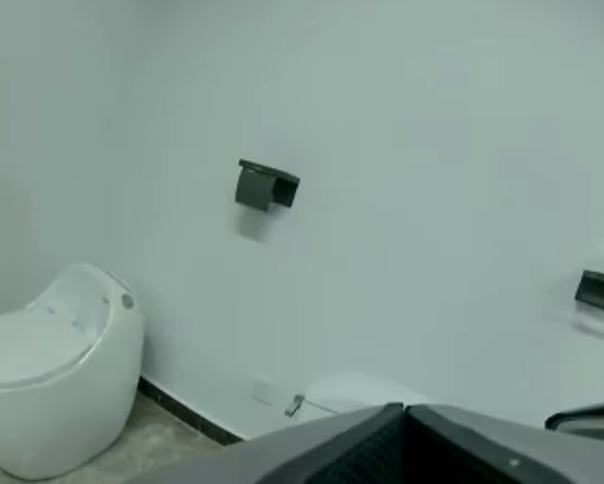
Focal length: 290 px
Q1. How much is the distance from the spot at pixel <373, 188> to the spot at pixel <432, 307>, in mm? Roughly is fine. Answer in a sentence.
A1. The direct distance between the spot at pixel <373, 188> and the spot at pixel <432, 307> works out to 417 mm.

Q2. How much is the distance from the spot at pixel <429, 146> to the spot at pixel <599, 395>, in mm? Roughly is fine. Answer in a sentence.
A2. The direct distance between the spot at pixel <429, 146> and the spot at pixel <599, 395> works out to 1036 mm.

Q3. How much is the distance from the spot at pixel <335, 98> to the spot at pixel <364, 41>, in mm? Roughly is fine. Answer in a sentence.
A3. The direct distance between the spot at pixel <335, 98> and the spot at pixel <364, 41> works out to 250 mm.

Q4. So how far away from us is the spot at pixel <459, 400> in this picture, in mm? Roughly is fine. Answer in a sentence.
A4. The spot at pixel <459, 400> sits 739 mm from the camera.

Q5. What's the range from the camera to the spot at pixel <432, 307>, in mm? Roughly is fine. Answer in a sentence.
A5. From the lens, the spot at pixel <432, 307> is about 792 mm away.

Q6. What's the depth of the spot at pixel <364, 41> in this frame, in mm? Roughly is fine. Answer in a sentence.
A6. The spot at pixel <364, 41> appears at a camera distance of 929 mm.

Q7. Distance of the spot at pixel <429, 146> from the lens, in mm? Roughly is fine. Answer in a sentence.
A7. Measured from the camera, the spot at pixel <429, 146> is 818 mm away.

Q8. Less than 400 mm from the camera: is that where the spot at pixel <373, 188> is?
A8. No

